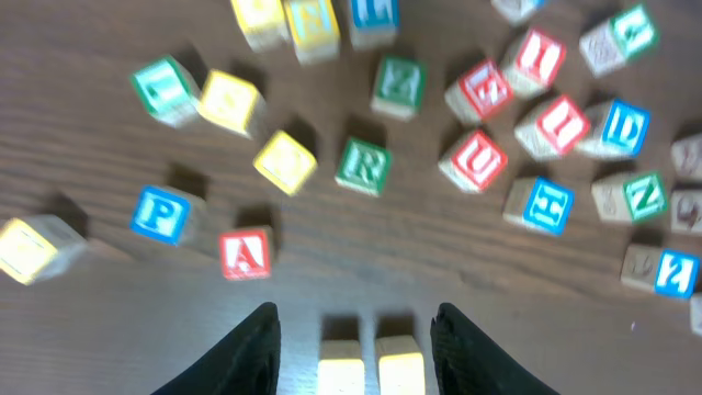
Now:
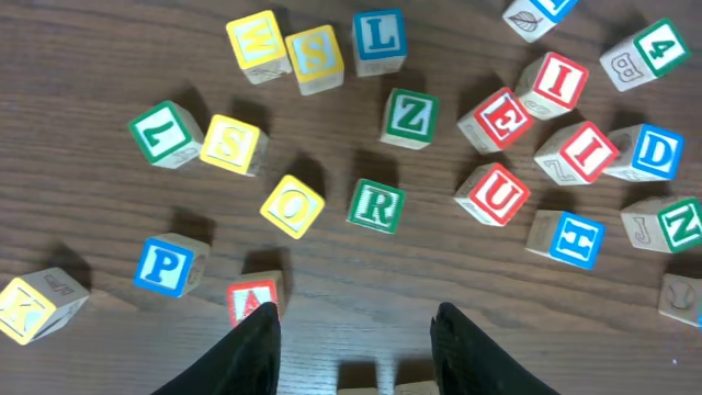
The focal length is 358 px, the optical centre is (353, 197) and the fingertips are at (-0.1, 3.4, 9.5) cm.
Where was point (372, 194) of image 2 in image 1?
[360, 153]
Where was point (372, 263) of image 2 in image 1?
[358, 223]
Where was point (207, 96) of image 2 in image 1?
[206, 54]
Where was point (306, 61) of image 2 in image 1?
[303, 26]
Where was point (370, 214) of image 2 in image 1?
[358, 172]
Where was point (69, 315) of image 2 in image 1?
[66, 260]
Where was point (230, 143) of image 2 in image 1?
[228, 101]
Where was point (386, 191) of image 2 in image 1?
[374, 151]
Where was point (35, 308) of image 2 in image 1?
[35, 249]
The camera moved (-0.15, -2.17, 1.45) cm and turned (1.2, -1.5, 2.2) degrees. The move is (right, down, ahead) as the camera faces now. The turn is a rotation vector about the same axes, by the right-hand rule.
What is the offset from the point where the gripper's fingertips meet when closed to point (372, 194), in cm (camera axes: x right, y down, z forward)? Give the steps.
Same point in image 1: (360, 153)
Lens distortion: small
With the camera's turn undone = (360, 153) rotated by (-1.2, 1.5, -2.2) degrees = (368, 160)
Disparity in y = 160 − 194 = -34 px
Pixels from centre = 160 − 197 = -37 px
Depth = (focal length × move down − pixels from centre × move ahead) / disparity = (358 × (-2.17) − (-37) × 1.45) / (-34) = (-776.86 − (-53.65)) / (-34) = -723.21 / (-34) = 21.3 cm
Right of the camera = (x − centre x) × depth / focal length = (372 − 353) × 21.3 / 358 = 1.1 cm
Down from the camera = (y − centre y) × depth / focal length = (194 − 197) × 21.3 / 358 = -0.2 cm
Offset = (right, down, depth) − fingertips = (1.1, -0.2, 21.3) − (-0.1, 3.4, 9.5) = (1.2, -3.6, 11.8) cm
Between the fingers? no
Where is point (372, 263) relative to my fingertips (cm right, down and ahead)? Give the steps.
Same point in image 1: (358, 223)
Lens distortion: small
With the camera's turn undone = (358, 223) rotated by (-1.2, 1.5, -2.2) degrees = (369, 230)
Disparity in y = 230 − 263 = -33 px
Pixels from centre = 230 − 197 = 33 px
Depth = (focal length × move down − pixels from centre × move ahead) / disparity = (358 × (-2.17) − 33 × 1.45) / (-33) = (-776.86 − 47.85) / (-33) = -824.71 / (-33) = 25.0 cm
Right of the camera = (x − centre x) × depth / focal length = (372 − 353) × 25.0 / 358 = 1.3 cm
Down from the camera = (y − centre y) × depth / focal length = (263 − 197) × 25.0 / 358 = 4.6 cm
Offset = (right, down, depth) − fingertips = (1.3, 4.6, 25.0) − (-0.1, 3.4, 9.5) = (1.4, 1.2, 15.5) cm
Between the fingers? no
